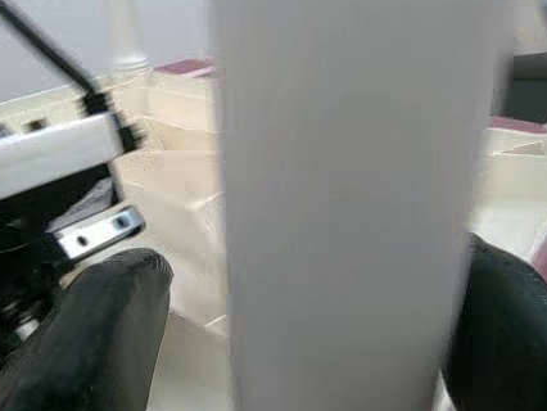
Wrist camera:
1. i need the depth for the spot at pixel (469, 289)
3.1 inches
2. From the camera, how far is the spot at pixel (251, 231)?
2.8 inches
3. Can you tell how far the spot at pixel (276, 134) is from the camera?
2.6 inches
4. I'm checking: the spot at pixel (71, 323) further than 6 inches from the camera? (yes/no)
No
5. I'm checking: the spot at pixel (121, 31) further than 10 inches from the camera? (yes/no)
Yes
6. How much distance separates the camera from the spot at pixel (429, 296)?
2.8 inches
